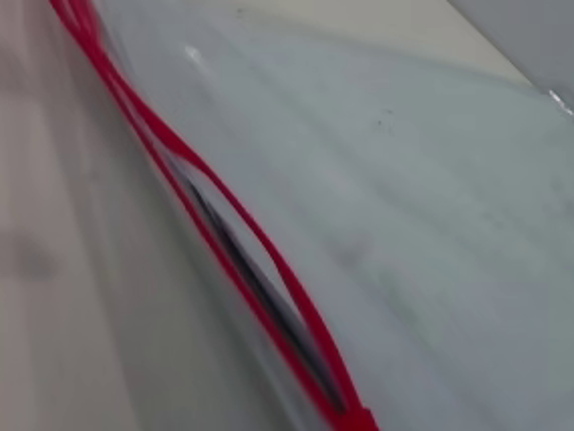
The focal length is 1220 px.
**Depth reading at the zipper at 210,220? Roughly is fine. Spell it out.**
Thirty-seven centimetres

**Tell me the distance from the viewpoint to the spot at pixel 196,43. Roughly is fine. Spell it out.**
Forty-two centimetres

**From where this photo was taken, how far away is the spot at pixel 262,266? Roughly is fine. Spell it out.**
Thirty-six centimetres

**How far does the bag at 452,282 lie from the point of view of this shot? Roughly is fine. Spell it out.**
Forty centimetres

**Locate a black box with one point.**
No black box visible

